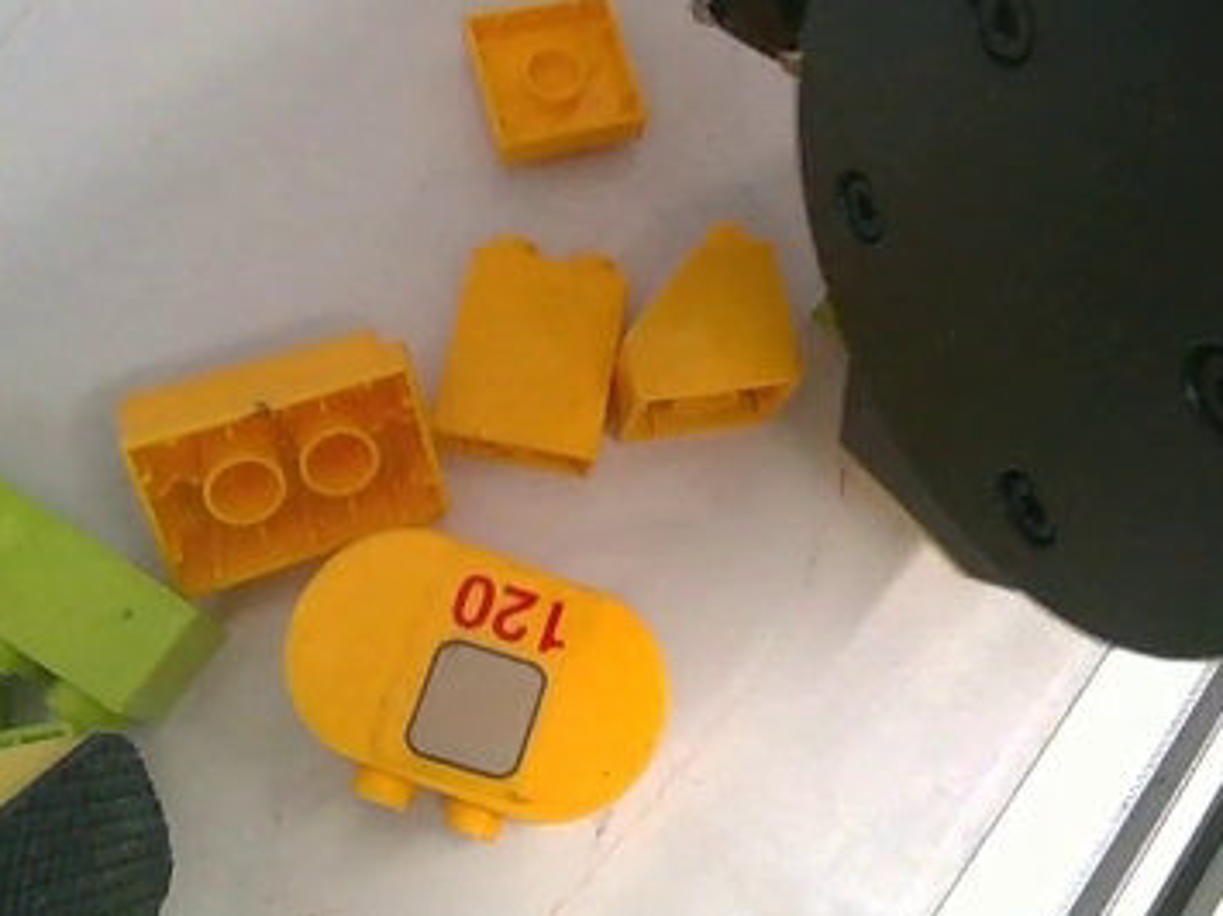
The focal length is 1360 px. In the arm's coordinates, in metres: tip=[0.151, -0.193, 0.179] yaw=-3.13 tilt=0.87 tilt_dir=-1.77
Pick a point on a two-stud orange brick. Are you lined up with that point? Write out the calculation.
Two-stud orange brick: pixel (277, 456)
Going straight down, the gripper lands at: (597, 844)
Error right in the picture ≈ -0.059 m
Error up in the picture ≈ 0.063 m
Picture right, in the arm's axes = (cos(yaw), sin(yaw)) = (cos(-3.13), sin(-3.13)) = (-1.000, -0.012)
Picture up, in the arm's axes = (-sin(yaw), cos(yaw)) = (0.012, -1.000)
Move = error right * picture right + error up * picture up = -0.059 * (-1.000, -0.012) + 0.063 * (0.012, -1.000) = (0.060, -0.062) m
Target = tip + move = (0.151, -0.193) + (0.060, -0.062) = (0.211, -0.255) m
Distance to move = sqrt(0.060^2 + (-0.062)^2) = 0.086 m
Lined up (within 0.02 m)? 0.086 >= 0.02, so no
